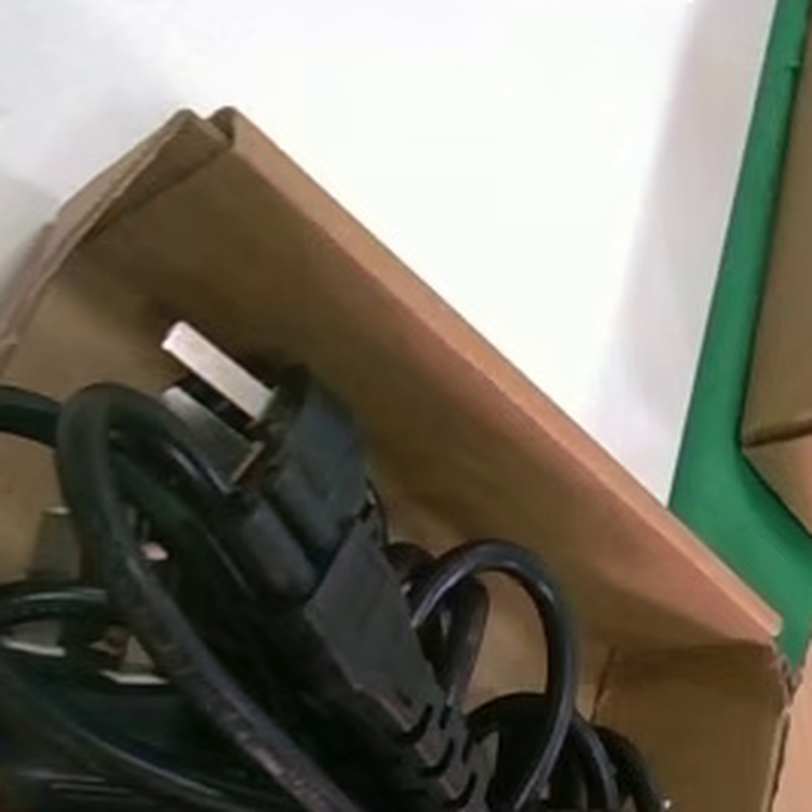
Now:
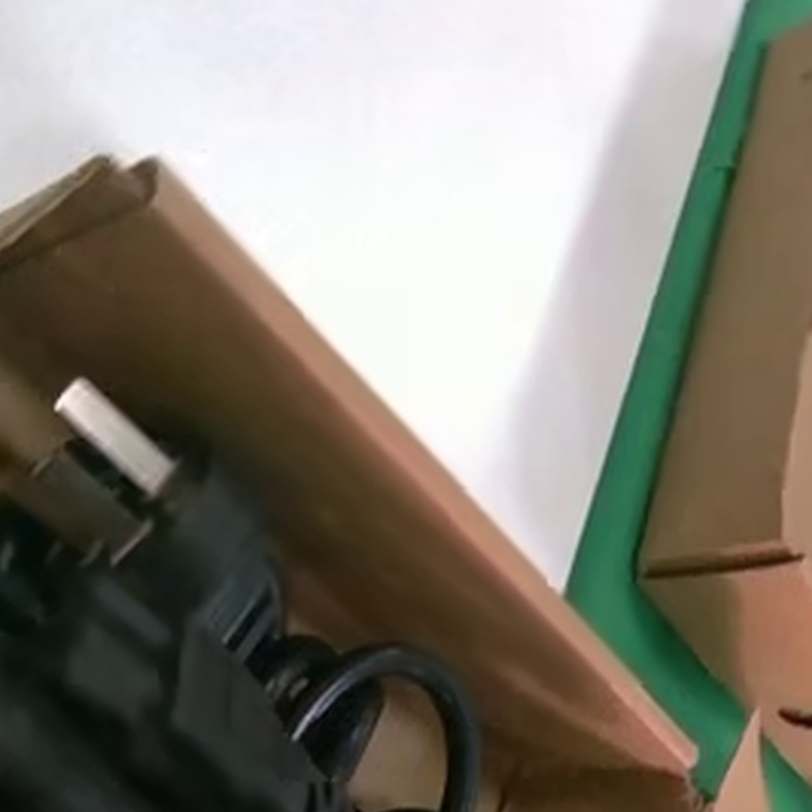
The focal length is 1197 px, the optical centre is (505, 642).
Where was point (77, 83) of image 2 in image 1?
[240, 21]
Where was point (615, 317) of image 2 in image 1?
[701, 212]
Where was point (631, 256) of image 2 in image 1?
[710, 156]
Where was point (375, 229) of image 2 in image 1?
[488, 138]
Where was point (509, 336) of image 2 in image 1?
[609, 231]
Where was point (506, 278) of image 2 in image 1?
[602, 179]
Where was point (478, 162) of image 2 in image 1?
[570, 75]
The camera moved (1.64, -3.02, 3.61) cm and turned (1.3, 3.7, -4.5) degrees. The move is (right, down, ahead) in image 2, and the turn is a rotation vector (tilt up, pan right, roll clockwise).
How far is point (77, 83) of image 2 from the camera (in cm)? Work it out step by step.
In image 1: (240, 21)
Lens distortion: small
Corrected for the turn = (240, 21) rotated by (-1.3, -3.7, 4.5) degrees = (210, 24)
Disparity in x = 210 − 77 = 133 px
Pixels from centre = 210 − 505 = -295 px
Depth = (focal length × move right − pixels from centre × move ahead) ÷ disparity = (1197 × 1.64 − (-295) × 3.61) ÷ 133 = (1963.08 − (-1064.95)) ÷ 133 = 3028.03 ÷ 133 = 22.8 cm
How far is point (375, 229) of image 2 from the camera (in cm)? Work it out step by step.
In image 1: (488, 138)
Lens distortion: small
Corrected for the turn = (488, 138) rotated by (-1.3, -3.7, 4.5) degrees = (449, 166)
Disparity in x = 449 − 375 = 74 px
Pixels from centre = 449 − 505 = -56 px
Depth = (focal length × move right − pixels from centre × move ahead) ÷ disparity = (1197 × 1.64 − (-56) × 3.61) ÷ 74 = (1963.08 − (-202.16)) ÷ 74 = 2165.24 ÷ 74 = 29.3 cm
